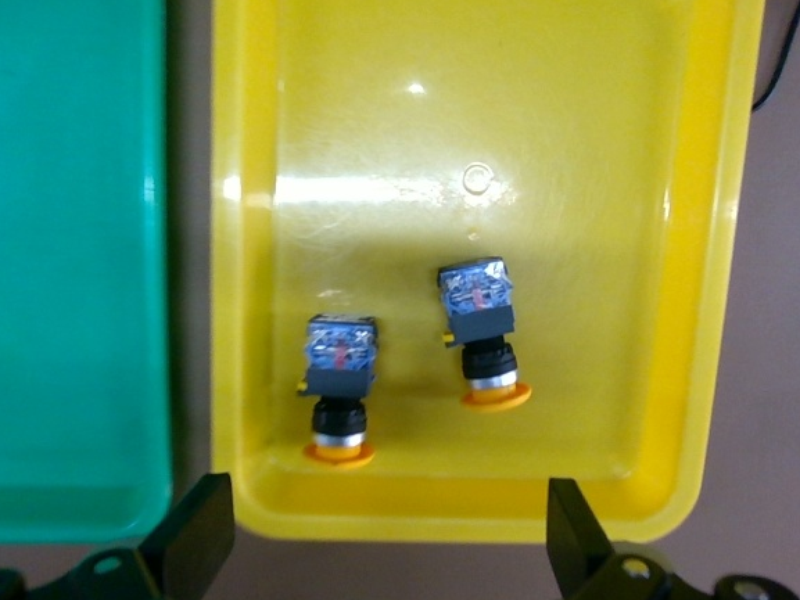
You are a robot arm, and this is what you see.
**How far left/right must the TCP travel to sit in line with the green tray at x=76, y=463?**
189 millimeters left

**left or right of the jaws: the yellow tray at x=588, y=85**
Right

**To get the yellow tray at x=588, y=85 straight ahead of the gripper, up or down in its camera view?**
Up

